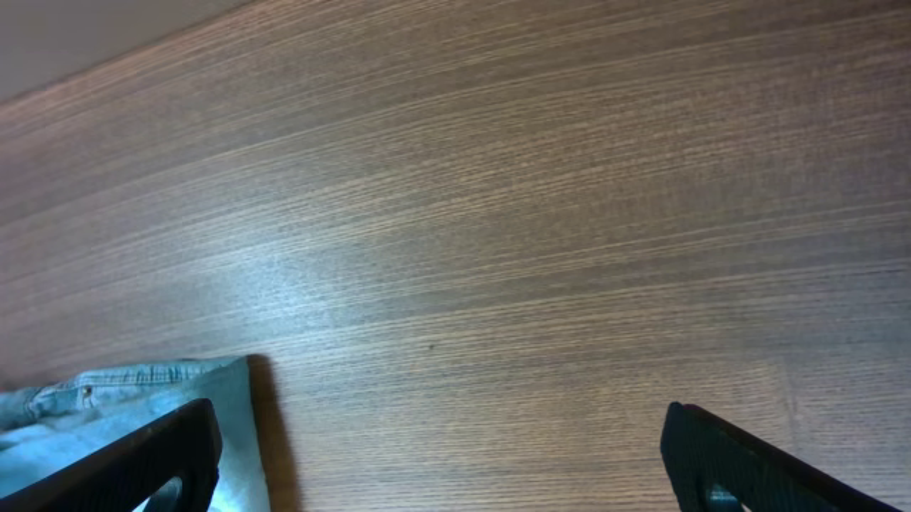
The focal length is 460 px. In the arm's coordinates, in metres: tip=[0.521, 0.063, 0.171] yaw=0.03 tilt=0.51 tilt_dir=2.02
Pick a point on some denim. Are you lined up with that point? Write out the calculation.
Denim: at (64, 418)
Spot straight below the gripper: (521, 325)
Error right in the picture ≈ -0.334 m
Error up in the picture ≈ -0.079 m
Picture right, in the arm's axes = (cos(yaw), sin(yaw)) = (cos(0.03), sin(0.03)) = (1.000, 0.030)
Picture up, in the arm's axes = (-sin(yaw), cos(yaw)) = (-0.030, 1.000)
Move = error right * picture right + error up * picture up = -0.334 * (1.000, 0.030) + (-0.079) * (-0.030, 1.000) = (-0.332, -0.089) m
New position = tip + move = (0.521, 0.063) + (-0.332, -0.089) = (0.189, -0.026) m
Length of the move = sqrt((-0.332)^2 + (-0.089)^2) = 0.344 m
Lined up (within 0.02 m)? 0.344 >= 0.02, so no
